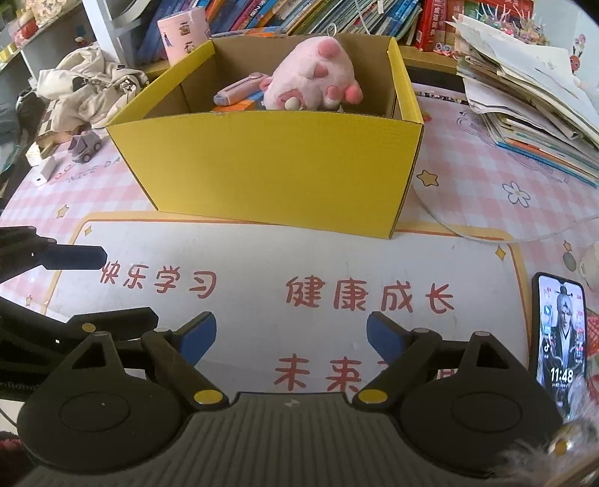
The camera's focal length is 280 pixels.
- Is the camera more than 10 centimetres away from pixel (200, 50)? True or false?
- true
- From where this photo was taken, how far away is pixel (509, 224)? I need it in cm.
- 23.3 centimetres
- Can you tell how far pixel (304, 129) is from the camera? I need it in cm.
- 16.1 centimetres
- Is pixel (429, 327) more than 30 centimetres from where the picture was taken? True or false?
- false
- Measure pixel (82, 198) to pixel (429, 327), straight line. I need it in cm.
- 45.5 centimetres
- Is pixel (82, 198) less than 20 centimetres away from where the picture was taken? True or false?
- false
